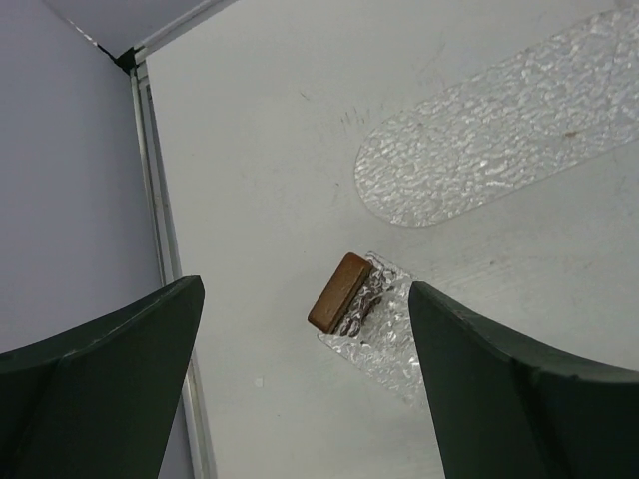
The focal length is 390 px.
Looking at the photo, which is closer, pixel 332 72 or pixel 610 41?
pixel 610 41

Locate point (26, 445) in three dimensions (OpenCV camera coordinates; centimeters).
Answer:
(-4.7, 3.3, 6.3)

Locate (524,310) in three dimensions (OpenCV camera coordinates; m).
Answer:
(0.160, 0.052, 0.300)

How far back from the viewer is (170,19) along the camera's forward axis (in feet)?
1.789

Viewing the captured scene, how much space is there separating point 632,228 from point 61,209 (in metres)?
0.506

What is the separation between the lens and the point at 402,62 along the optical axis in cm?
39.2

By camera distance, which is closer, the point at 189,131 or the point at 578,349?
the point at 578,349

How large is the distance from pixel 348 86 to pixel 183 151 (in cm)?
21.1

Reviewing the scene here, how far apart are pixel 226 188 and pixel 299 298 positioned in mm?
155

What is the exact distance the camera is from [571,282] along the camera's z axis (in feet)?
0.963

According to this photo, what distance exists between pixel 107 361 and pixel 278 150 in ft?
1.181

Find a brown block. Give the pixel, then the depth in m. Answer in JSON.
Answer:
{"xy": [339, 291], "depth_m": 0.275}

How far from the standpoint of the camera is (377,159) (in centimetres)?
37.5

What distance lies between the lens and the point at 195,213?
441 mm

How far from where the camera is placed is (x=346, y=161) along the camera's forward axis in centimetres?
38.8

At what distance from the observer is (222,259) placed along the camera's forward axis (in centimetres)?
41.2

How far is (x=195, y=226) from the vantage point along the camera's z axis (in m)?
0.437

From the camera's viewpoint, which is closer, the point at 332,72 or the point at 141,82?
the point at 332,72
